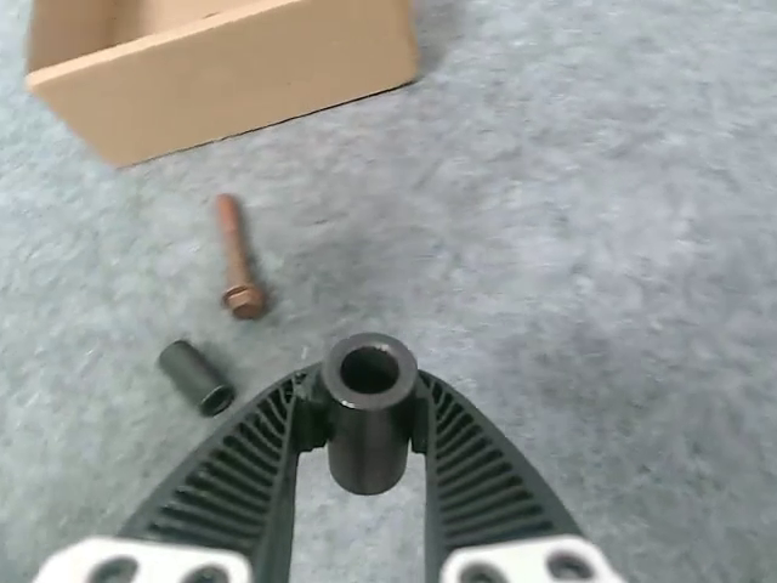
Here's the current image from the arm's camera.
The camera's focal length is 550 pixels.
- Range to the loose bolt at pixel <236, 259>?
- 26.5 cm.
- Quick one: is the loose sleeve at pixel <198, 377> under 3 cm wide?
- Yes.
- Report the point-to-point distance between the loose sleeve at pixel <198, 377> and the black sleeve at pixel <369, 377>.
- 14.6 cm.
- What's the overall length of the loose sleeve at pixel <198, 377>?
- 3.8 cm.
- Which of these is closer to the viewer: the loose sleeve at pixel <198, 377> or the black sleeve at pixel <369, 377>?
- The black sleeve.
